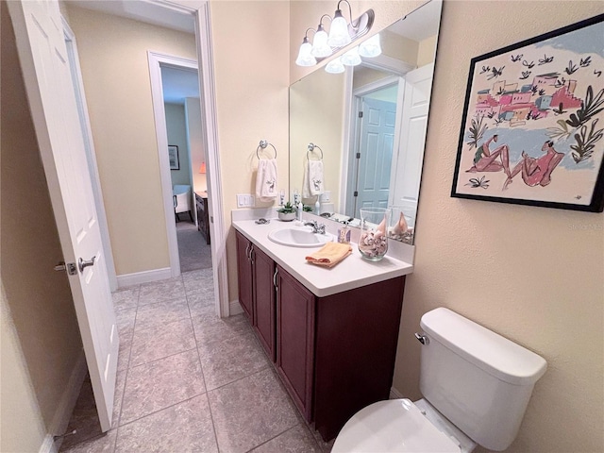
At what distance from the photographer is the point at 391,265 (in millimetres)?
1209

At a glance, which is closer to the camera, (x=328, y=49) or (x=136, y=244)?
(x=328, y=49)

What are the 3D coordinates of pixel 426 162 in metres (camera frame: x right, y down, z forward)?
(0.54, -0.28, 1.10)

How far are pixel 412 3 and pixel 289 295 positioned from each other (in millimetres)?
1416

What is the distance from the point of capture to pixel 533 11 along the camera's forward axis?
29.6 inches

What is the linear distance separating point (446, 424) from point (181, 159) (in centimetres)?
609

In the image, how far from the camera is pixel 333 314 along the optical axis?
3.46 feet

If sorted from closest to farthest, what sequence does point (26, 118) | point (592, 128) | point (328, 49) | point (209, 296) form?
point (592, 128)
point (26, 118)
point (328, 49)
point (209, 296)

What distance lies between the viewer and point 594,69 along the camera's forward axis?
0.65m

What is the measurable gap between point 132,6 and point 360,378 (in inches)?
124

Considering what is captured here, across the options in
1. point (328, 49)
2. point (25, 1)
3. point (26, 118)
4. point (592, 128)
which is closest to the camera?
point (592, 128)

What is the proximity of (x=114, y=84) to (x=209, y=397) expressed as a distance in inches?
107

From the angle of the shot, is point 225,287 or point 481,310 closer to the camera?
point 481,310

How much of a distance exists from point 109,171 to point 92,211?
3.72 feet

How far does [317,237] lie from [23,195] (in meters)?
1.48

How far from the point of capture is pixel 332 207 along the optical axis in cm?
183

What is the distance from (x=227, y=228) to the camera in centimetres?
203

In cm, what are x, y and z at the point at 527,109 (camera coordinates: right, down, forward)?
(69, -36, 78)

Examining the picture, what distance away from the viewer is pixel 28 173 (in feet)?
3.86

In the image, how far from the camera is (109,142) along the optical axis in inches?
94.0

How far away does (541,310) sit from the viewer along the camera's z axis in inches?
31.9

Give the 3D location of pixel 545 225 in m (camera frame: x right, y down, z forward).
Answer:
(0.75, 0.00, 0.78)

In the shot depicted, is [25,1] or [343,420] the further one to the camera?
[343,420]
